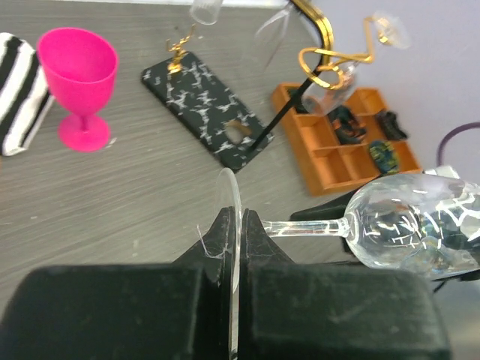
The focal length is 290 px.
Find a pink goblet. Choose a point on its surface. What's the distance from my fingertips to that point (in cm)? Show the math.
Where the fingertips would meet: pixel (235, 214), depth ~ 14.9 cm
Pink goblet: pixel (79, 60), depth ~ 37.6 cm
Forward = object depth - fingertip depth = 37.6 - 14.9 = 22.7 cm
Right of the fingertips ~ -20.6 cm
Down from the fingertips ~ -17.3 cm
Straight-line distance = sqrt(forward**2 + right**2 + down**2) = sqrt(22.7**2 + (-20.6)**2 + (-17.3)**2) = 35.2 cm
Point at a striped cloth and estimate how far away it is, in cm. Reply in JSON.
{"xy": [25, 97], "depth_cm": 44.5}
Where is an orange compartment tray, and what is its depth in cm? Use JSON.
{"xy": [332, 166], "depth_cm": 65.8}
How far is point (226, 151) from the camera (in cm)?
54.8
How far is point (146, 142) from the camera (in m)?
0.51
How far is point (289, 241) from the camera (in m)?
0.54
